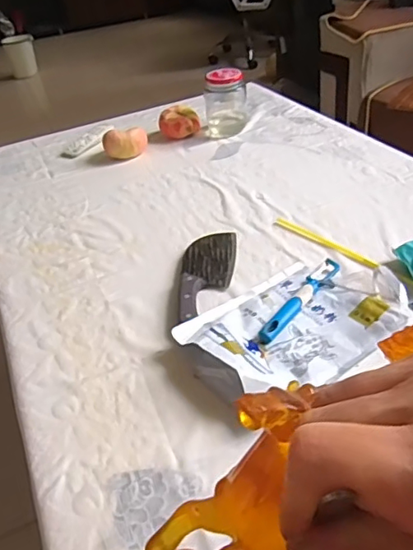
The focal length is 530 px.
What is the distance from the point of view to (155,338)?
0.698m

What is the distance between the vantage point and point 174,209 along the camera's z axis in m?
0.966

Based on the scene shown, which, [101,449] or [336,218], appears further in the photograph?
[336,218]

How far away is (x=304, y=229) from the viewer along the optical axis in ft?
2.831

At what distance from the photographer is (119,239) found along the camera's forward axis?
0.908 m

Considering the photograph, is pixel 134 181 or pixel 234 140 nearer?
pixel 134 181

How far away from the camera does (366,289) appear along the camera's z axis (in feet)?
2.388

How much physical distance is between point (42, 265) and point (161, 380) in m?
0.338

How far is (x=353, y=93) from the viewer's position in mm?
1812

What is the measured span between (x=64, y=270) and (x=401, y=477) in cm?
77.1

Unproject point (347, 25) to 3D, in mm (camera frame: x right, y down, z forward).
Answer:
(469, -830, 1717)

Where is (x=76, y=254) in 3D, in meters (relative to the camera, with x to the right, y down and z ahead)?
(-0.217, -0.035, 0.886)

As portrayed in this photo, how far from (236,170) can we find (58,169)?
0.393 m

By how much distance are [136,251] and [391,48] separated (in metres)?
1.305

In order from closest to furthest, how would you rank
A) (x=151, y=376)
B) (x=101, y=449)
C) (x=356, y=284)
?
(x=101, y=449), (x=151, y=376), (x=356, y=284)

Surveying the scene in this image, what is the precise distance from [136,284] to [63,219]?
0.266 metres

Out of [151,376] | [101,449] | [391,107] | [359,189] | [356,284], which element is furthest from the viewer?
[391,107]

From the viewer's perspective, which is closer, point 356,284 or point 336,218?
point 356,284

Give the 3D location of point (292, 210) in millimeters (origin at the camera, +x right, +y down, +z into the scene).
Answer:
(148, -111, 915)

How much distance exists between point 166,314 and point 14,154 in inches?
29.62

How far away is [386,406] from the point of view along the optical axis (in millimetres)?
154

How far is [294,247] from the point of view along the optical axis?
828 millimetres

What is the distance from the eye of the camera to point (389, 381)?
0.547ft
